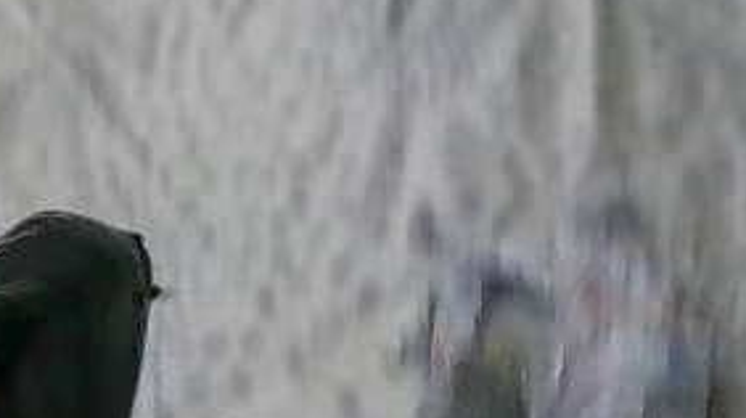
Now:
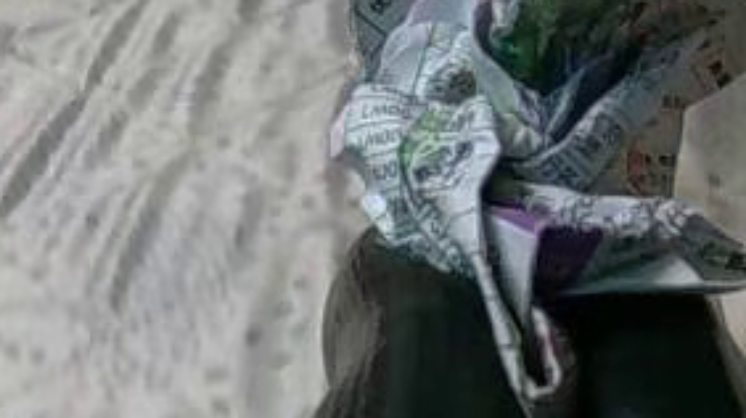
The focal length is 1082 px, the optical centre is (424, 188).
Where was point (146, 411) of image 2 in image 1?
[435, 120]
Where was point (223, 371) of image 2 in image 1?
[501, 92]
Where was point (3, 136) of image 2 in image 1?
out of view
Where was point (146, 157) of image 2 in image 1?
out of view
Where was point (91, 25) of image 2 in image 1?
out of view
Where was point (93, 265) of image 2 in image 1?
out of view
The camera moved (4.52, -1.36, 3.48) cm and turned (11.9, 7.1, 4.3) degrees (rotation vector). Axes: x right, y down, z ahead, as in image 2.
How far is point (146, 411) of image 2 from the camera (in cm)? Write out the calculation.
Same point in image 1: (435, 120)
Lens distortion: small
With the camera's turn undone = (435, 120) rotated by (-11.9, -7.1, -4.3) degrees = (303, 351)
Parallax in x = 303 - 146 = 157 px
Pixels from centre = 303 - 424 = -121 px
Depth = (focal length * move right - pixels from centre * move ahead) / parallax = (1082 * 4.52 - (-121) * 3.48) / 157 = (4890.64 - (-421.08)) / 157 = 5311.72 / 157 = 33.8 cm
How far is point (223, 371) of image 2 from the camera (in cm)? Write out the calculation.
Same point in image 1: (501, 92)
Lens distortion: small
With the camera's turn undone = (501, 92) rotated by (-11.9, -7.1, -4.3) degrees = (367, 317)
Parallax in x = 367 - 223 = 144 px
Pixels from centre = 367 - 424 = -57 px
Depth = (focal length * move right - pixels from centre * move ahead) / parallax = (1082 * 4.52 - (-57) * 3.48) / 144 = (4890.64 - (-198.36)) / 144 = 5089 / 144 = 35.3 cm
